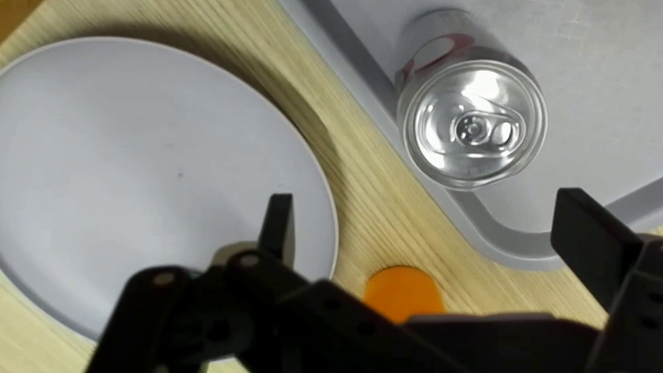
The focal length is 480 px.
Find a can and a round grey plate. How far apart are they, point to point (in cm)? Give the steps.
Can: pixel (471, 105), depth: about 18.2 cm
Round grey plate: pixel (130, 153), depth: about 32.5 cm
Difference in the image plane: about 18.9 cm
Depth difference = 32.5 - 18.2 = 14.3 cm
Straight-line distance = sqrt(difference in the image plane^2 + depth difference^2) = sqrt(18.9^2 + 14.3^2) = 23.7 cm
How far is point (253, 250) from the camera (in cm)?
11.7
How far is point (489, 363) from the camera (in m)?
0.082
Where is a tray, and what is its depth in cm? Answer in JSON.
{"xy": [624, 27], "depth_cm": 26.3}
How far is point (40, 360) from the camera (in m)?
0.433
